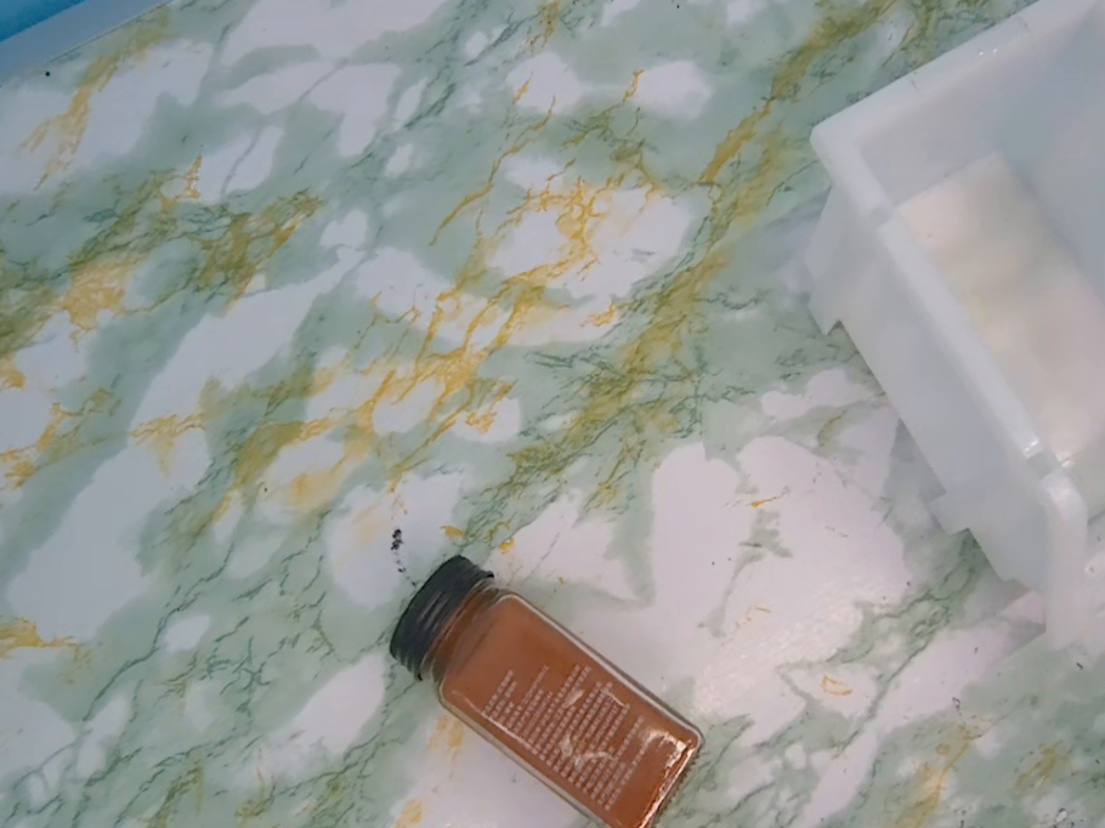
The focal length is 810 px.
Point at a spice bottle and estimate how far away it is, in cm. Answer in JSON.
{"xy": [519, 676], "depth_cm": 26.7}
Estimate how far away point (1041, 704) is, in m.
0.310
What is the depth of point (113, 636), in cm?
31.1
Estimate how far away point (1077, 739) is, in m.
0.308
